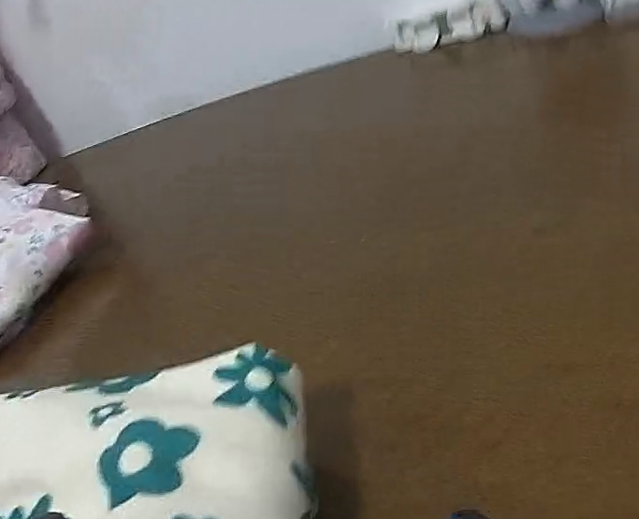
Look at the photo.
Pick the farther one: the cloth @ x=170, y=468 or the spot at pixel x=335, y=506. Between the cloth @ x=170, y=468 and the spot at pixel x=335, y=506, the greater distance from the camera belongs to the spot at pixel x=335, y=506.
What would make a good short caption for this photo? Folded-looking floral fabrics rest on a bare brown surface beside a pale wall.
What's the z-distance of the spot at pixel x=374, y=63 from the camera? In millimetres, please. The picture puts the spot at pixel x=374, y=63 at a depth of 593 millimetres.
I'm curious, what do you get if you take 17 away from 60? Taking 17 away from 60 leaves 43.
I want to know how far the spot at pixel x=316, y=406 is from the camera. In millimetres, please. Seen from the camera, the spot at pixel x=316, y=406 lies at a depth of 249 millimetres.
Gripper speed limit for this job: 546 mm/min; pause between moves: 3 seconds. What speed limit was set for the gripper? 546 mm/min
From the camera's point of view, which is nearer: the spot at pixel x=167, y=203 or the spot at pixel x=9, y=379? Of the spot at pixel x=167, y=203 and the spot at pixel x=9, y=379, the one in front from the camera's view is the spot at pixel x=9, y=379.
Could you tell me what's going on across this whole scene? A brown surface fills most of the view, with a pale wall or panel behind it. A cream fabric item with teal flowers sits at the lower left, and a pink and white patterned item is at the left edge. A few whitish and grey objects are lined up along the top right.
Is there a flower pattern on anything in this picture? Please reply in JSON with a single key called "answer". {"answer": "yes"}
